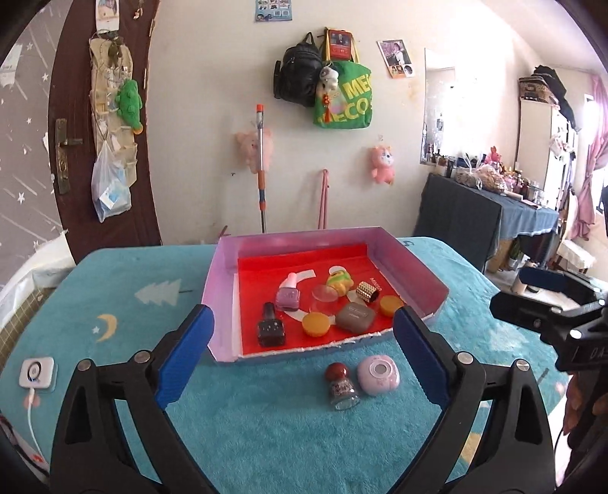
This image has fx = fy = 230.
How far from the camera would you say the spot at pixel (453, 141) is?
[A] 1364 millimeters
[B] 951 millimeters
Answer:
[A] 1364 millimeters
Which of the spot at pixel (363, 241) and the spot at pixel (408, 118) is at the greater distance from the camera?
[A] the spot at pixel (408, 118)
[B] the spot at pixel (363, 241)
Answer:
[A] the spot at pixel (408, 118)
depth of the spot at pixel (130, 174)
[A] 894 millimeters
[B] 1706 millimeters
Answer:
[A] 894 millimeters
i need the depth for the spot at pixel (333, 374)
[A] 137 millimeters
[B] 85 millimeters
[C] 218 millimeters
[D] 349 millimeters
Answer:
[C] 218 millimeters
